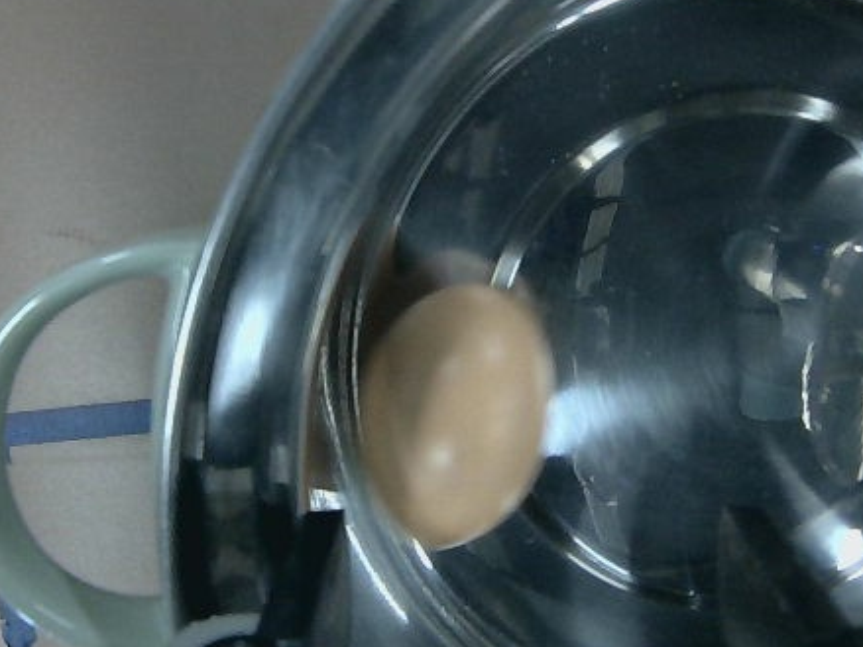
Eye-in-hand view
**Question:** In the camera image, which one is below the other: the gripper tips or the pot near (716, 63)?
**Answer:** The gripper tips

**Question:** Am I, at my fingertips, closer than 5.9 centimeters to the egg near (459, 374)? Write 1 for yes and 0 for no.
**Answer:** 1

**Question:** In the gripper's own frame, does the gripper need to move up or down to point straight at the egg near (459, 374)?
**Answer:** Up

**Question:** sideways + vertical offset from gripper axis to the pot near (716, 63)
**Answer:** Right: 0.051 meters, up: 0.090 meters

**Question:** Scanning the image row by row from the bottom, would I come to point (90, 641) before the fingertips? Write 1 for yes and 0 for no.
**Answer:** 1

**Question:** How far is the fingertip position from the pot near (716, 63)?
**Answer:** Approximately 0.129 meters

